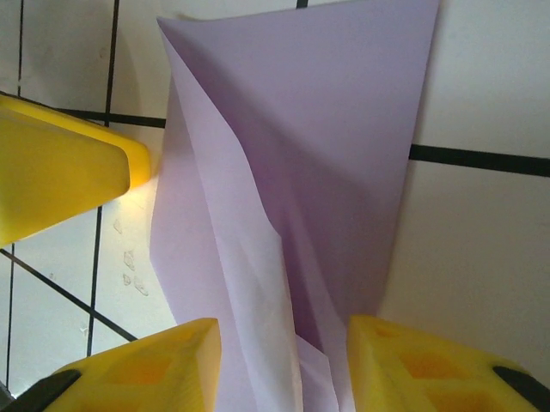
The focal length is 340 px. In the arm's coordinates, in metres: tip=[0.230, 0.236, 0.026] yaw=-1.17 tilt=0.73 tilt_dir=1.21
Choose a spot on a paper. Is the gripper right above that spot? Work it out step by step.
Paper: at (293, 107)
Spot straight below the gripper: (309, 319)
Error right in the image ≈ -0.002 m
Error up in the image ≈ 0.066 m
Image right, in the arm's axes = (cos(yaw), sin(yaw)) = (cos(-1.17), sin(-1.17)) = (0.390, -0.921)
Image up, in the arm's axes = (-sin(yaw), cos(yaw)) = (0.921, 0.390)
Move = error right × image right + error up × image up = -0.002 × (0.390, -0.921) + 0.066 × (0.921, 0.390) = (0.060, 0.028) m
Target = tip + move = (0.230, 0.236) + (0.060, 0.028) = (0.290, 0.264) m
Length of the move = √(0.060² + 0.028²) = 0.066 m
Lined up (within 0.02 m)? 0.066 ≥ 0.02, so no
